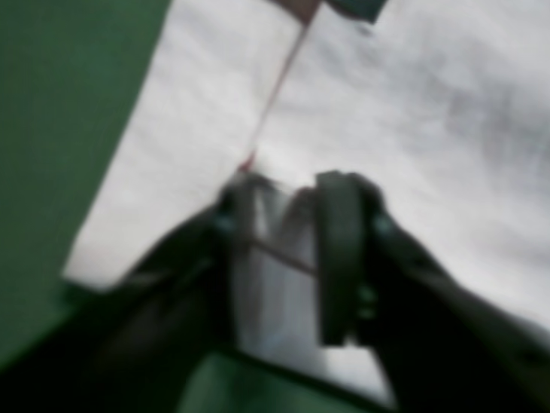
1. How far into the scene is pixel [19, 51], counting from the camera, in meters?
0.122 m
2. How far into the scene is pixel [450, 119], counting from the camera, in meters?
0.131 m
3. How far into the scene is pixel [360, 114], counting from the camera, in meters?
0.130 m
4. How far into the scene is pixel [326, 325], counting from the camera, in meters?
0.097 m
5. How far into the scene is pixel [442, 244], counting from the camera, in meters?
0.134 m
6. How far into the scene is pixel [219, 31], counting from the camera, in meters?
0.125 m
